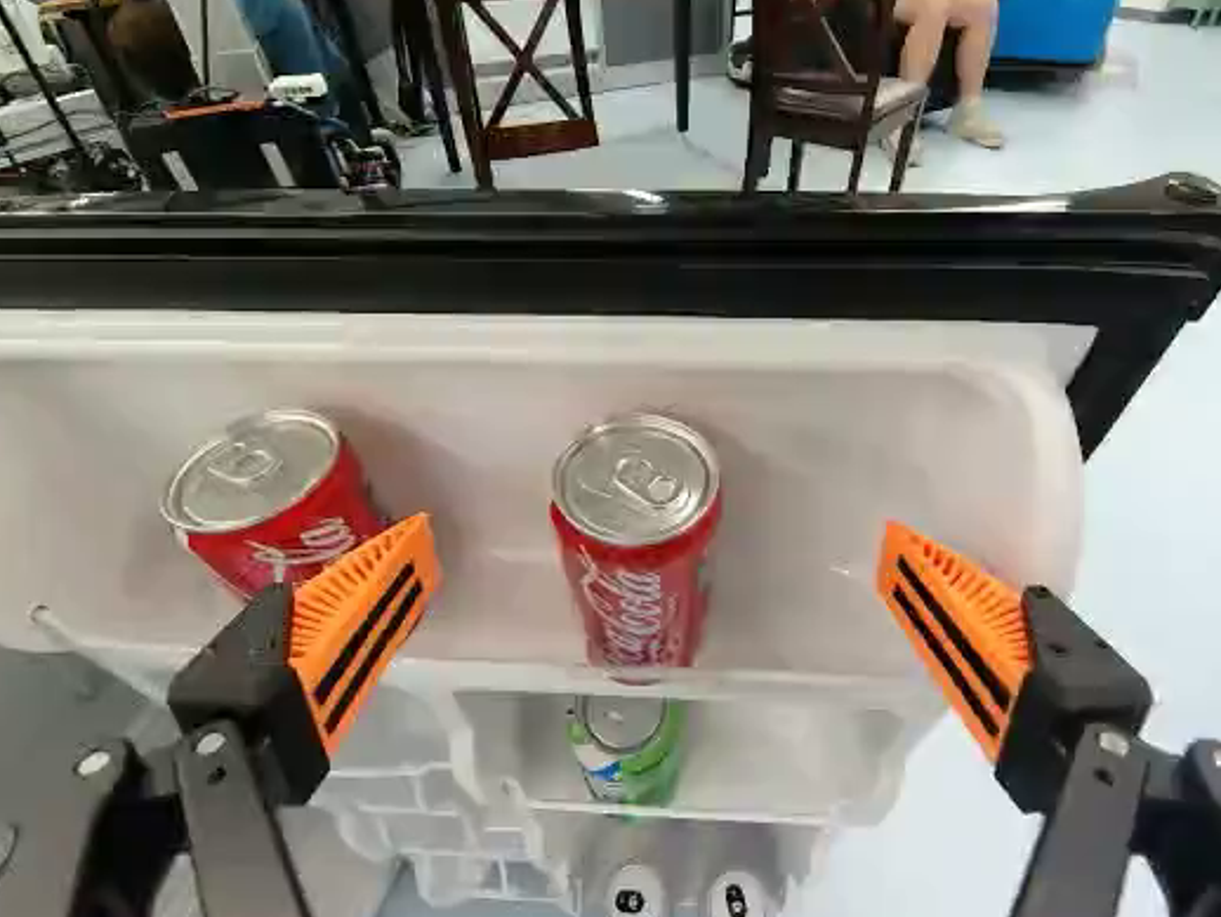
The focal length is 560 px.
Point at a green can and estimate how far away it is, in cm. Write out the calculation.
Position in the image: (628, 739)
Edge pixels: (574, 747), (680, 753)
Size in the image = √((680 - 574)² + (753 - 747)²) = 106 px
Real size ≈ 5.6 cm
Depth = focal length · real size / size in the image = 560 · 5.6 / 106 = 29.6 cm
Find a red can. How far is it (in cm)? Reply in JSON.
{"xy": [267, 503], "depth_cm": 17.4}
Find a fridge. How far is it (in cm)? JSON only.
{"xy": [920, 361], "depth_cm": 16.6}
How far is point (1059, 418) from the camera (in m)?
0.155
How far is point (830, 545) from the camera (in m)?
0.232
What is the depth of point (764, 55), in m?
1.574
